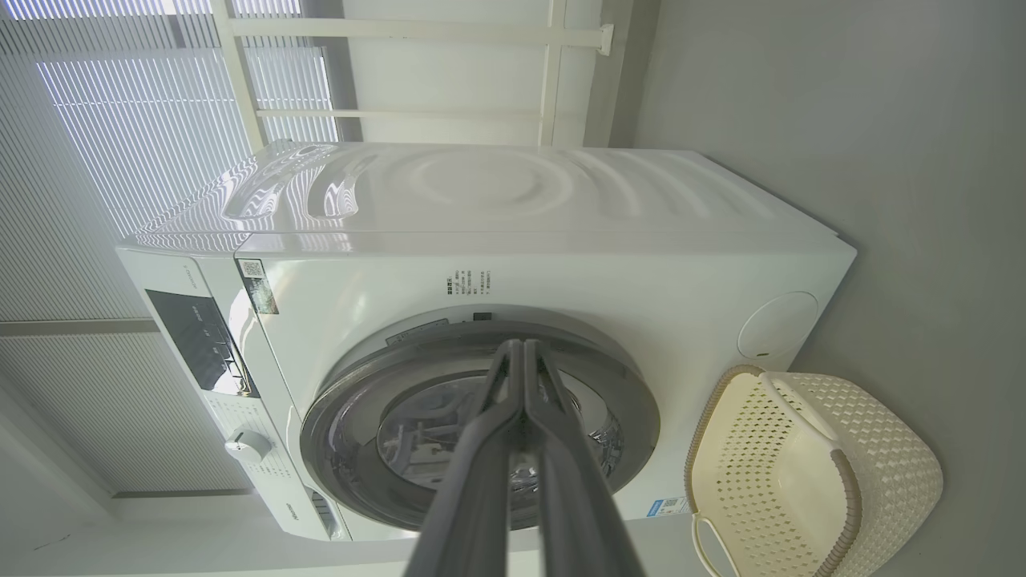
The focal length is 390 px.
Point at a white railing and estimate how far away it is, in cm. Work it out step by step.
Pixel: (550, 34)
Endpoints: (229, 75), (558, 75)
Apparent span = 558 − 229 = 329 px
Physical span ≈ 86.9 cm
Distance from the camera = focal length × physical span / apparent span = 390 × 86.9 / 329 = 103.0 cm
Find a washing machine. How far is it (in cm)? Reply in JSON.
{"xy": [343, 275], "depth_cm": 40.7}
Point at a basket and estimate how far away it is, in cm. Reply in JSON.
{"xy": [813, 474], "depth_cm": 53.5}
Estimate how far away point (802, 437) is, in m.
0.531
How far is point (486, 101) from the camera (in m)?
1.177
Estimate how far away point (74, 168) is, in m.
1.218
